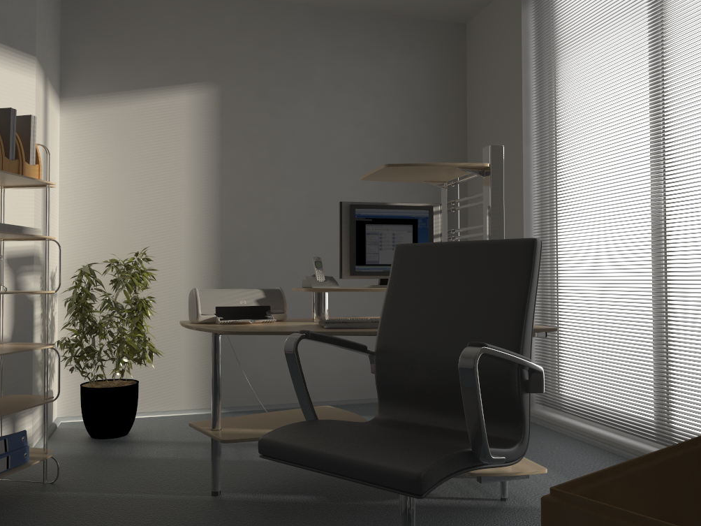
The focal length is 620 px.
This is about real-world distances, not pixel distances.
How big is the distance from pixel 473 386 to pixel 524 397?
0.37 metres

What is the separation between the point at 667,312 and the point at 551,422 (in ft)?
3.78

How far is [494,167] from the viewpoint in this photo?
293 cm

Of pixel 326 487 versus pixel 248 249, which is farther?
pixel 248 249

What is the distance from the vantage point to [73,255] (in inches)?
162

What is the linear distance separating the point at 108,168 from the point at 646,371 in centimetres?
353

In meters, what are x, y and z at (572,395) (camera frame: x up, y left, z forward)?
(-0.85, -1.42, 3.98)

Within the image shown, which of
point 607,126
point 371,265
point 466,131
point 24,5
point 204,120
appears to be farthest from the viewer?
point 466,131

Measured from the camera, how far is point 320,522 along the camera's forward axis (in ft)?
7.78

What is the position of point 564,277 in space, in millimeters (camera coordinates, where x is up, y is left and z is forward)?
(-96, -1401, 4061)

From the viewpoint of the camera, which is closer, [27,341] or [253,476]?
[253,476]

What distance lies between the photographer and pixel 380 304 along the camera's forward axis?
15.5 ft

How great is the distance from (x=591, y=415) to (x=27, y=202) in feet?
11.0

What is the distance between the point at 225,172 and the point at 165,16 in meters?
1.16

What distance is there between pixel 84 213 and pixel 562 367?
3.27 meters

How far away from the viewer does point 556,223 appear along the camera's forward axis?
3.94 m

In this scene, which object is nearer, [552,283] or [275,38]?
[552,283]

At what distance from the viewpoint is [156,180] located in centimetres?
428

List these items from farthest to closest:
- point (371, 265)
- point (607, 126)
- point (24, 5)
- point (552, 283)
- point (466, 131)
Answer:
point (466, 131)
point (552, 283)
point (607, 126)
point (24, 5)
point (371, 265)

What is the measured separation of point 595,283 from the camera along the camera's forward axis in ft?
11.8

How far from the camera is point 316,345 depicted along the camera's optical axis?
4574 mm

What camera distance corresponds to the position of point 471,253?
1.85m

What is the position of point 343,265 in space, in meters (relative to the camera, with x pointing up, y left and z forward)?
(-0.01, 0.03, 3.00)
